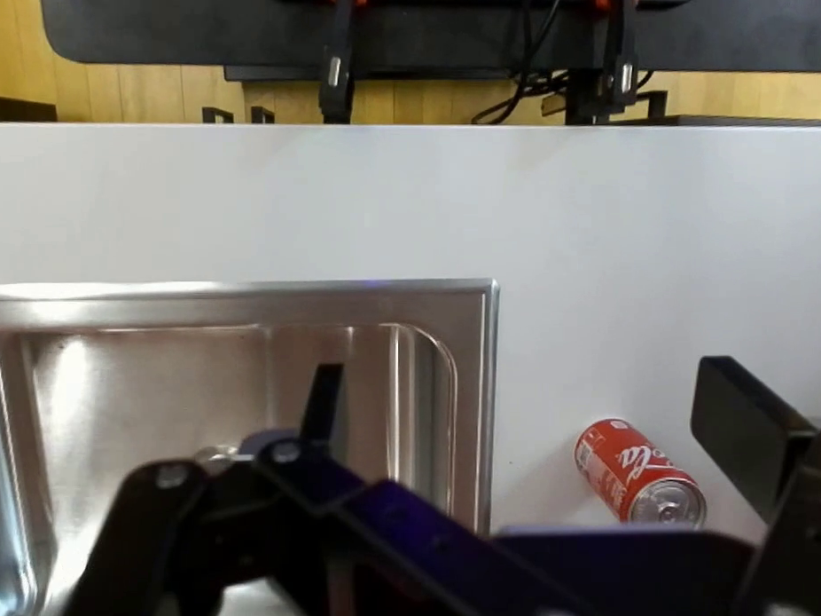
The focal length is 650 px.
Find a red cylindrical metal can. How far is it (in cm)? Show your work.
Location: (651, 493)
Edge pixels: (613, 510), (663, 454)
Apparent size = sqrt((663 - 613)^2 + (510 - 454)^2) = 75 px
Actual size: about 5.3 cm
Depth = focal length * actual size / apparent size = 650 * 5.3 / 75 = 45.9 cm
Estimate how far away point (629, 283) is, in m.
0.500
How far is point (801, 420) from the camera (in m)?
0.126
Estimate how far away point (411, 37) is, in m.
0.460
